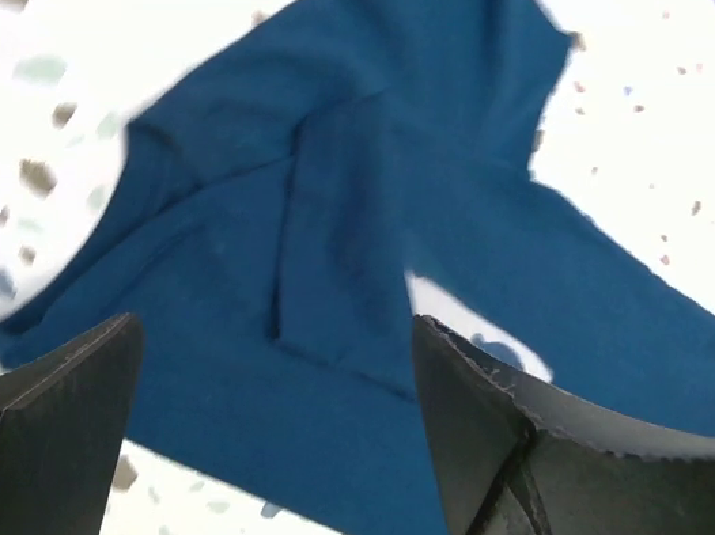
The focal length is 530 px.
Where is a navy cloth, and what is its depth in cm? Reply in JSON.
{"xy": [344, 151], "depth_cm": 33.1}
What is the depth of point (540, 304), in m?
0.415
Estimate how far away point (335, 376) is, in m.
0.333
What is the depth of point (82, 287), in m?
0.262
